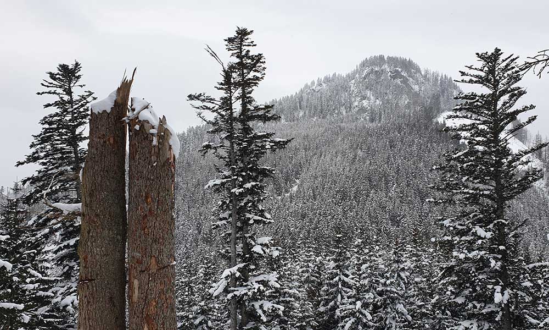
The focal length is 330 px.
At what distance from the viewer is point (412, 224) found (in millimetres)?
71625

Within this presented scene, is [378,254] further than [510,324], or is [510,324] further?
[378,254]

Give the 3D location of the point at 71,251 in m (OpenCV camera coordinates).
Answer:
(-6.34, 2.68, 10.32)

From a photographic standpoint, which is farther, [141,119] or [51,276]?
[51,276]

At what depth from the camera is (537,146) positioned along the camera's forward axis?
35.7ft

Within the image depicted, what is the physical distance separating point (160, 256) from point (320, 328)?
80.9 ft

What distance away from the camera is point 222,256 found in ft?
40.3

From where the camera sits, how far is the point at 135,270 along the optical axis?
10.2 ft

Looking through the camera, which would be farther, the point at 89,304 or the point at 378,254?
the point at 378,254

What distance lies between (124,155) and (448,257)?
13584 mm

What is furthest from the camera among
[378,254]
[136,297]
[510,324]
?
[378,254]

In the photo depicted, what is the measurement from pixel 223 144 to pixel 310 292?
19.6 meters

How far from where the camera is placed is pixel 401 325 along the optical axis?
68.8 ft

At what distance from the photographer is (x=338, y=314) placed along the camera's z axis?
20.6m

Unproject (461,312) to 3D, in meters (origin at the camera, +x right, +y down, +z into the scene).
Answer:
(7.90, 6.23, 13.99)

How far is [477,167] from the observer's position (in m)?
11.5

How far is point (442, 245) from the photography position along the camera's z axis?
12.8m

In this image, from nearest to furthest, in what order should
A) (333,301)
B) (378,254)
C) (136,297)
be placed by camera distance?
(136,297)
(333,301)
(378,254)

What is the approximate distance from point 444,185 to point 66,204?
39.5ft

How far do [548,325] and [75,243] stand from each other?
14.9 meters

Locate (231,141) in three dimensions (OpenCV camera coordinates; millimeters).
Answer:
(-1546, -857, 11875)

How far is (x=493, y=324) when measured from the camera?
37.2 feet

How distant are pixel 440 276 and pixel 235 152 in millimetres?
9056
